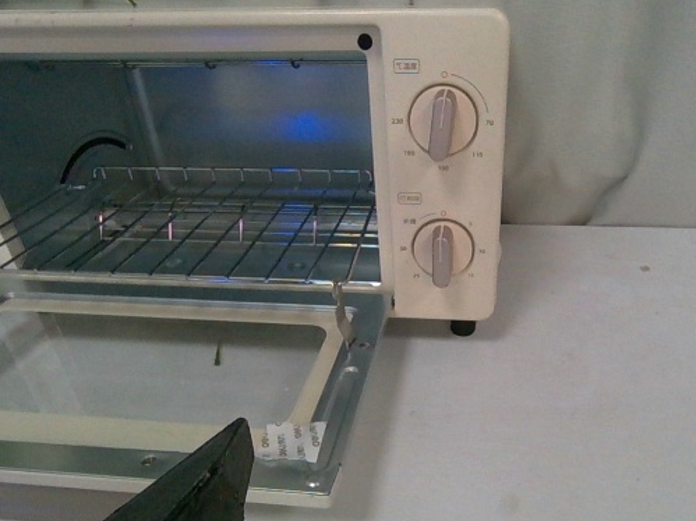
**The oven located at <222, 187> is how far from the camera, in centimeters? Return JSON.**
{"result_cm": 52.3}

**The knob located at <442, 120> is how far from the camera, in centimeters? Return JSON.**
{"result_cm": 28.3}

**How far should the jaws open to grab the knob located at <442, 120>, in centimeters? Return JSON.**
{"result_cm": 3.6}

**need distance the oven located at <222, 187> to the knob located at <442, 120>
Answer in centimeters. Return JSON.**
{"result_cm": 31.3}

